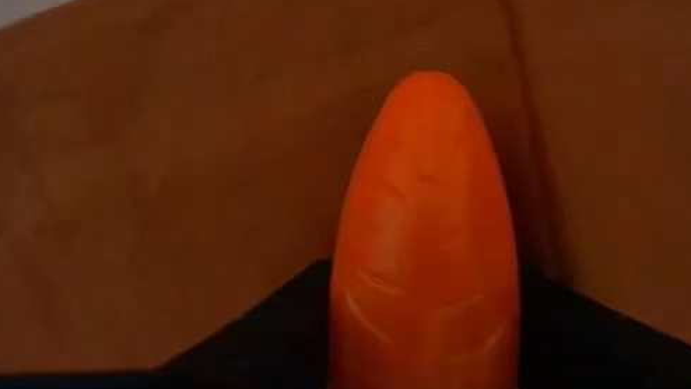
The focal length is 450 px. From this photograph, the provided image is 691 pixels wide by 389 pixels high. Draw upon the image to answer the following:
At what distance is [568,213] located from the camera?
10.8 cm

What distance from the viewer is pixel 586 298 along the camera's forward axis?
7.9 cm

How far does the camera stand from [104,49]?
107mm

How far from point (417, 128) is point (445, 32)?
32 millimetres

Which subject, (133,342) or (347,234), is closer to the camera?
(347,234)

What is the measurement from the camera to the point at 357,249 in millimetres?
83

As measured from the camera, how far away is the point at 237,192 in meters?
0.110

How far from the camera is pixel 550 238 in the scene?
0.358 ft

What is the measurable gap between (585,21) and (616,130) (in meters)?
0.027

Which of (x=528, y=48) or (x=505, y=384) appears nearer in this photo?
(x=505, y=384)

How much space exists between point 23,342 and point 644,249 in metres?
0.157

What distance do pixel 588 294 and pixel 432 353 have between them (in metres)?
0.058

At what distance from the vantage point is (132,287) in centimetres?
11.3

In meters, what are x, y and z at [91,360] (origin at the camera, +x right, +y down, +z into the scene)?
(-0.063, 0.041, 0.115)

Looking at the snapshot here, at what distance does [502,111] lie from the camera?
106 millimetres

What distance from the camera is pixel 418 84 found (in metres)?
0.091

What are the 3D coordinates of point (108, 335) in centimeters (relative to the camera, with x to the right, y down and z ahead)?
(-5.8, 3.5, 11.4)

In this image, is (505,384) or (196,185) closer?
(505,384)

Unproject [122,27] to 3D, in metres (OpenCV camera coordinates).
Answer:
(-0.051, -0.038, 0.107)

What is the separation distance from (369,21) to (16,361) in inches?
4.68

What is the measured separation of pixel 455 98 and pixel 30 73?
0.096 metres
